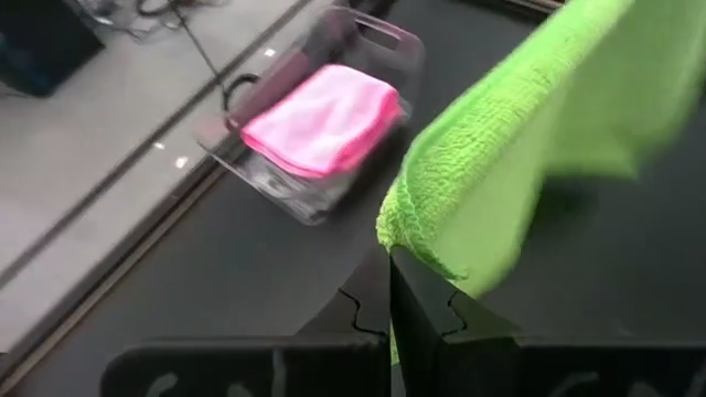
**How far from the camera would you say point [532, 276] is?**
approx. 38.7 cm

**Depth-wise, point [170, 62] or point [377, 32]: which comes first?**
point [377, 32]

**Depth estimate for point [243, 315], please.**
approx. 41.5 cm

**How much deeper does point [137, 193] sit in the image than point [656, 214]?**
approx. 116.7 cm

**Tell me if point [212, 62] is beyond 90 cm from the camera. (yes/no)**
yes

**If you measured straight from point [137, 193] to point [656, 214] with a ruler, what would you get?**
approx. 174.6 cm

